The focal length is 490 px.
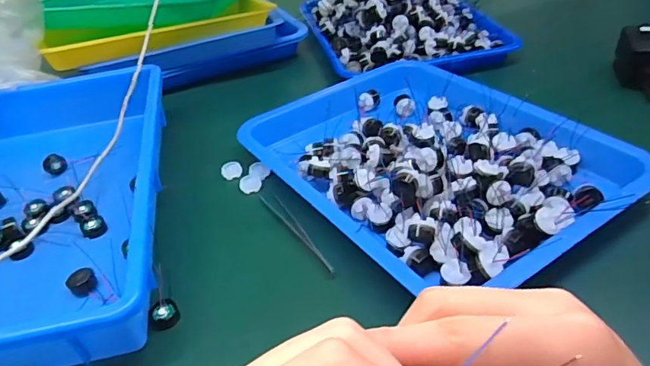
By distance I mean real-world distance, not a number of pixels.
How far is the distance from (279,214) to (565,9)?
894 millimetres

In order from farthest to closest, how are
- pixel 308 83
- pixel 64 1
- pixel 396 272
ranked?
pixel 64 1
pixel 308 83
pixel 396 272

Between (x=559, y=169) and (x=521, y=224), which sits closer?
(x=521, y=224)

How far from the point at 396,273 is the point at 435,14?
0.46 m

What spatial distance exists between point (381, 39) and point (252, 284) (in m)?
0.41

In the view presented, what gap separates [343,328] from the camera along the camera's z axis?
14.1cm

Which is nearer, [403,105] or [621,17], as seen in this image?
[403,105]

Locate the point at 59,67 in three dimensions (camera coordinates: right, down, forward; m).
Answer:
(-0.346, -0.151, 0.639)

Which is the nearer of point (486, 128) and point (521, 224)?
point (521, 224)

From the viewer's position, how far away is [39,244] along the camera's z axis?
17.36 inches

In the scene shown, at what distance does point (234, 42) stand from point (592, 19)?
0.72 metres

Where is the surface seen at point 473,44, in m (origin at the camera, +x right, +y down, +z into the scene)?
(0.204, -0.191, 0.687)

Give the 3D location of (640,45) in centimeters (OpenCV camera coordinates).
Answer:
(35.2, -15.4, 56.0)

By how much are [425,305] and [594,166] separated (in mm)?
346

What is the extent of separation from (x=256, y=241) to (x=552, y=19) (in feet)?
3.12

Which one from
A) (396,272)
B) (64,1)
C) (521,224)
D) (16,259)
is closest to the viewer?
(396,272)

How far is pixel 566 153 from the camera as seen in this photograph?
0.47m

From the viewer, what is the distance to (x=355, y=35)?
0.70 m

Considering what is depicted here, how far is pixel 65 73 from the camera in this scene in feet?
2.13

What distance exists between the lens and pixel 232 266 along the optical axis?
407 millimetres

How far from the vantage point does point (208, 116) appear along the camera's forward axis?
66.4 centimetres

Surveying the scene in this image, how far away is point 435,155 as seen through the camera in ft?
1.45

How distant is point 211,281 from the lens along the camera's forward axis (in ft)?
1.30
